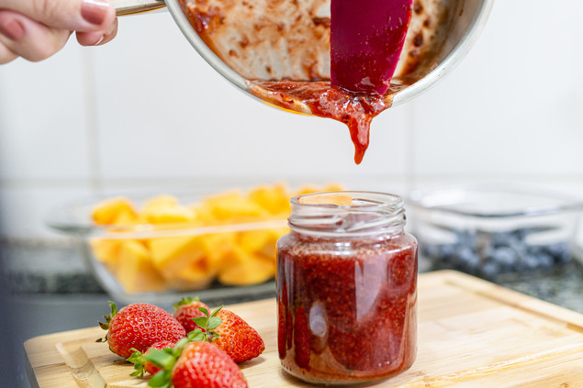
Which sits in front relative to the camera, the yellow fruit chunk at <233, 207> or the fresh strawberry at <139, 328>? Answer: Should be the fresh strawberry.
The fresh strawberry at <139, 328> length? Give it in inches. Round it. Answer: It comes to about 2 inches.
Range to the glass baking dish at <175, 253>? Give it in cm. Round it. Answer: It's about 66 centimeters away.
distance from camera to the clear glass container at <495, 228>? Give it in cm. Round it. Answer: The camera is 72 centimeters from the clear glass container at <495, 228>.
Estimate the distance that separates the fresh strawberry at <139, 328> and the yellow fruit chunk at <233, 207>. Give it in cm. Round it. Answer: I'd say 18 centimeters.
